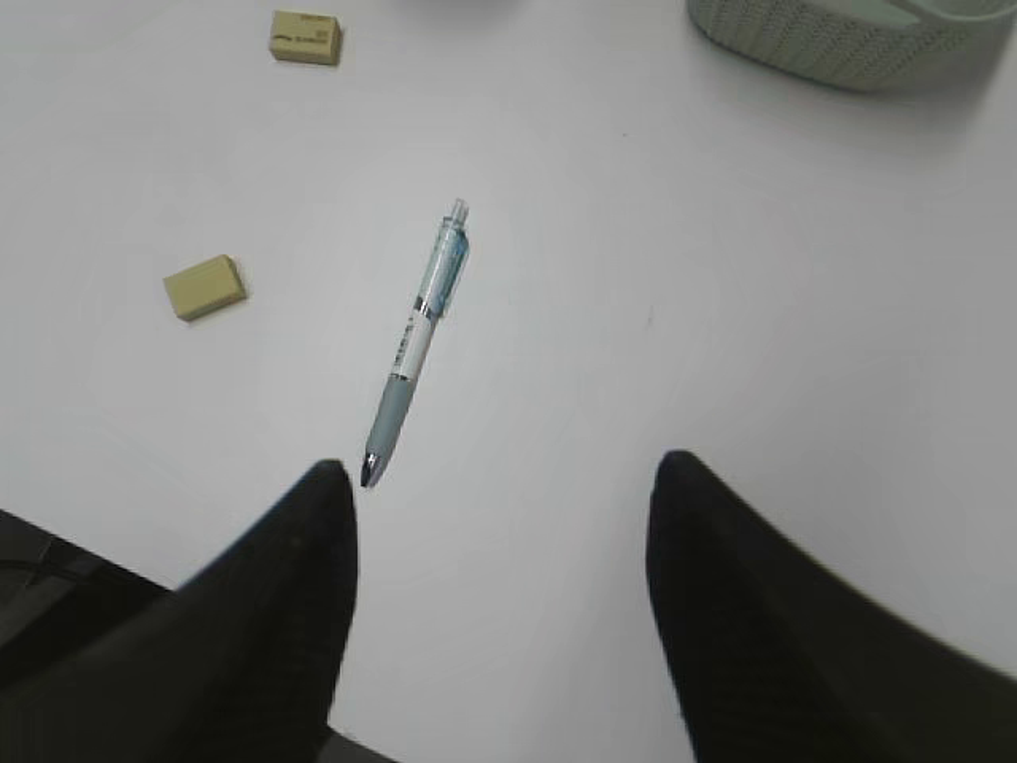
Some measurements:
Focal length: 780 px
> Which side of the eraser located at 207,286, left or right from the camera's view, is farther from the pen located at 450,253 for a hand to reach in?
left
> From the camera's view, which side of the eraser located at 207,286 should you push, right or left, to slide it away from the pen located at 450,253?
right
